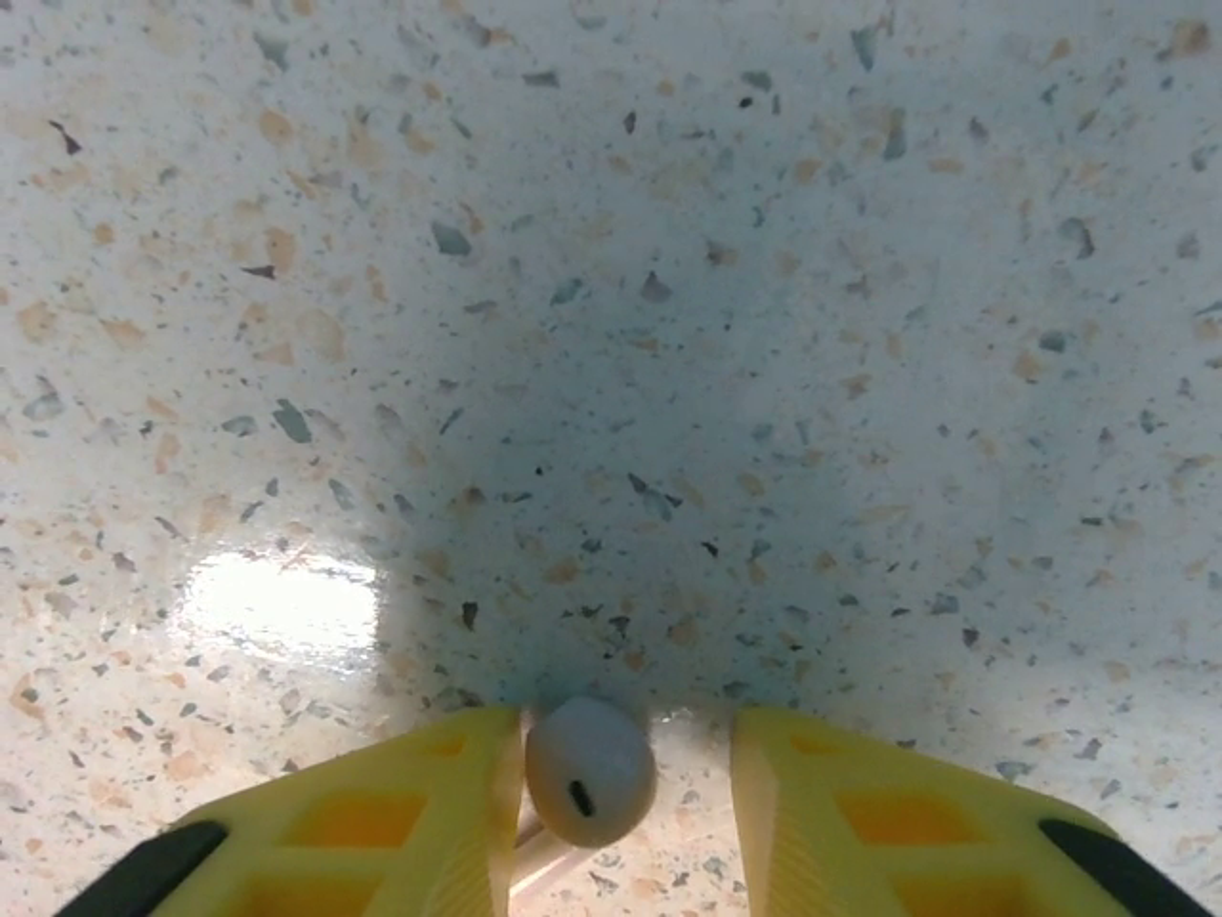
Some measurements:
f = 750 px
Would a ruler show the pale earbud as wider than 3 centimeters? no
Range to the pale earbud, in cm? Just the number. 8.6
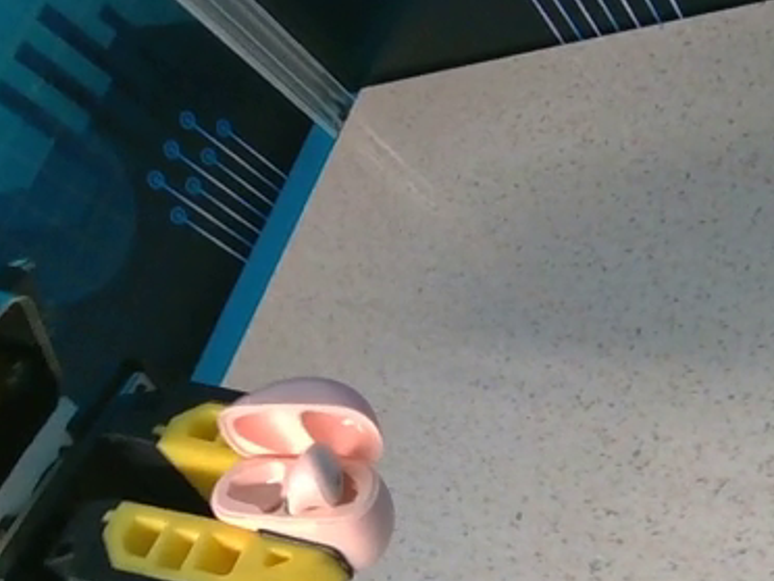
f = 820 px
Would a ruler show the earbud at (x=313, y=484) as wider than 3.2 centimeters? no
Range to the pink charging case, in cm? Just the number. 21.8
